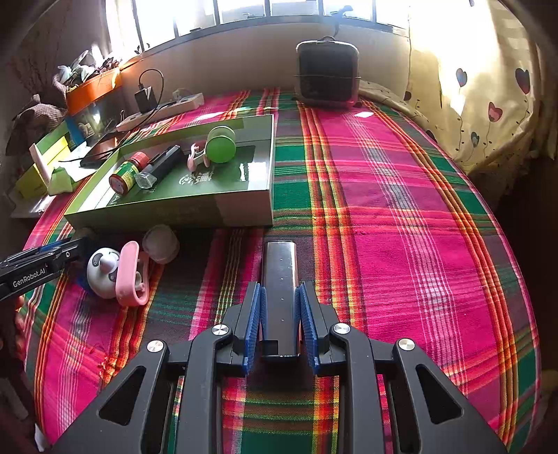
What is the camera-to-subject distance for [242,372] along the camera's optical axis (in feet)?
0.206

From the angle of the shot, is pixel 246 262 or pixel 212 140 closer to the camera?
pixel 246 262

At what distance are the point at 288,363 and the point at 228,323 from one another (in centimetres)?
4.6

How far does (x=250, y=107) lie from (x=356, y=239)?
34.6 cm

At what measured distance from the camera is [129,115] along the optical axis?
55.1 centimetres

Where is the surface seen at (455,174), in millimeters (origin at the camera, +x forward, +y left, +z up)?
(200, -232, 79)

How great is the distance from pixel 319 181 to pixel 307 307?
0.134 metres

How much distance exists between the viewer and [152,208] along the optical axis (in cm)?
14.7

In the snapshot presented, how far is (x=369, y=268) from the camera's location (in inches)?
5.28

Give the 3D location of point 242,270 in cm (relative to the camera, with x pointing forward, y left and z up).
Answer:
(14.2, 2.4, -2.4)

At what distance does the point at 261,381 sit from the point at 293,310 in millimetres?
44

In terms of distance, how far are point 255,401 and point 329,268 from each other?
0.308 feet

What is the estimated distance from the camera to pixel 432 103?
0.358 m

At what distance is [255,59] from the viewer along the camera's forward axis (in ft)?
1.413

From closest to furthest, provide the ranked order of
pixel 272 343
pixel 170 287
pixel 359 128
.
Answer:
1. pixel 272 343
2. pixel 170 287
3. pixel 359 128

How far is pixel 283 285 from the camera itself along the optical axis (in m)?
0.121

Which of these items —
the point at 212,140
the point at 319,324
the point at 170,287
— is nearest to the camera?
the point at 319,324

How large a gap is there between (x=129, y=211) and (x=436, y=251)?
252 millimetres

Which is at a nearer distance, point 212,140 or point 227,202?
point 227,202

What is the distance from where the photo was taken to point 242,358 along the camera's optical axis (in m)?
0.066

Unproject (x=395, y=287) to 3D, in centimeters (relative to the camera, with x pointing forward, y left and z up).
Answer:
(12.3, -7.8, -3.5)

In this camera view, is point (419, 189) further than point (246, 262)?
Yes

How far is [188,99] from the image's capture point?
16.10 inches
